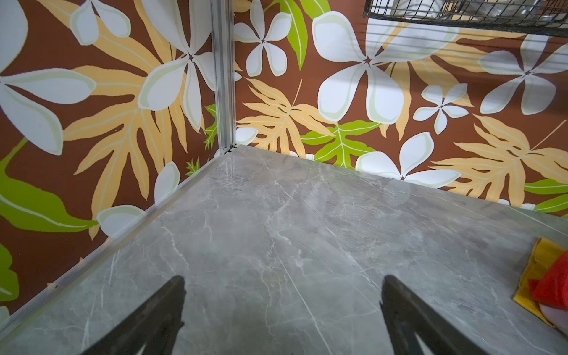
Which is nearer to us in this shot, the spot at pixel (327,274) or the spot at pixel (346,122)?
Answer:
The spot at pixel (327,274)
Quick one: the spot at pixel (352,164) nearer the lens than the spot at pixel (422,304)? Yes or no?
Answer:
No
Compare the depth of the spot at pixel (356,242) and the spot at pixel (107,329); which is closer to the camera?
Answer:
The spot at pixel (107,329)
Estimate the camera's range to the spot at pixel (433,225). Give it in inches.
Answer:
13.7 in
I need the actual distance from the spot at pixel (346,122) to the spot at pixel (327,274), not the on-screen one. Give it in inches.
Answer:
13.5 in
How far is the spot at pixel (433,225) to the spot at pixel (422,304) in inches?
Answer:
13.7 in
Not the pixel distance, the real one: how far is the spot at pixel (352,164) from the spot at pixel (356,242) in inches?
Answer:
10.5 in
